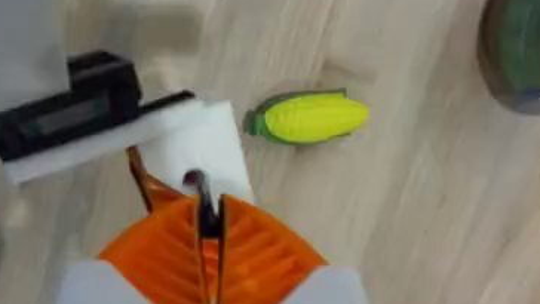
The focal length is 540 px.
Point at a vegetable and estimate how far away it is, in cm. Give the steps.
Position in the image: (309, 117)
Edge pixels: (304, 92), (307, 144)
Size in pixels = sqrt((307 - 304)^2 + (144 - 92)^2) = 52 px
Physical size ≈ 3.7 cm
Distance from the camera = focal length * physical size / size in pixels = 540 * 3.7 / 52 = 38.4 cm
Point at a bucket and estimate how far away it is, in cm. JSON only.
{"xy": [528, 43], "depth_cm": 38.3}
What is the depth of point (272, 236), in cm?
17.8
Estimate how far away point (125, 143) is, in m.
0.191
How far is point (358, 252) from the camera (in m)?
0.459
